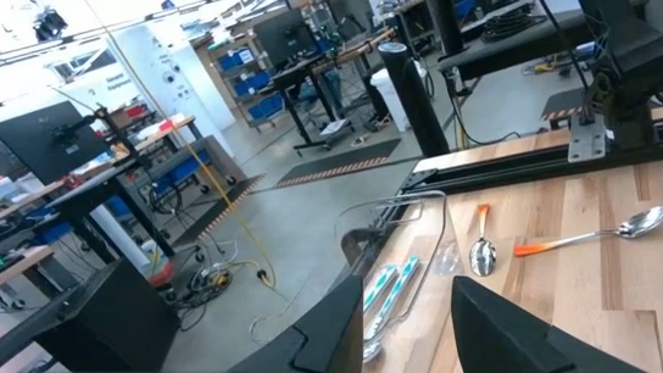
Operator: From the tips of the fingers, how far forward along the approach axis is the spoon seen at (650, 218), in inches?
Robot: 12.6
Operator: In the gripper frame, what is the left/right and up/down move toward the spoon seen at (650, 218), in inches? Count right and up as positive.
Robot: 11.8, -3.6
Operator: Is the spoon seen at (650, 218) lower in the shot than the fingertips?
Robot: no
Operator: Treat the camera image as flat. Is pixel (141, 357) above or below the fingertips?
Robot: below
